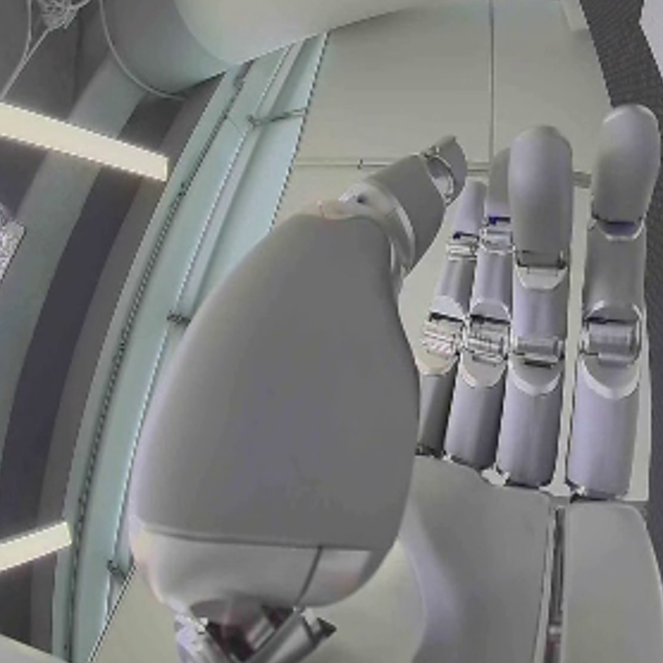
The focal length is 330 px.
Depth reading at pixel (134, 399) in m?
1.31m

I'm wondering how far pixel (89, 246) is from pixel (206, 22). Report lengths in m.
0.92m

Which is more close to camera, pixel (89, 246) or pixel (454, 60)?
Pixel (454, 60)

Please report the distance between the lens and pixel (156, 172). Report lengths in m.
1.21m

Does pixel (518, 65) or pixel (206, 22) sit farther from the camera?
Pixel (206, 22)

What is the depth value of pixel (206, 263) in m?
1.62m

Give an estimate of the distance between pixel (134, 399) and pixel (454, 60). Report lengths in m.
1.77m

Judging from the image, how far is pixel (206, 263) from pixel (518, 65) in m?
1.62m

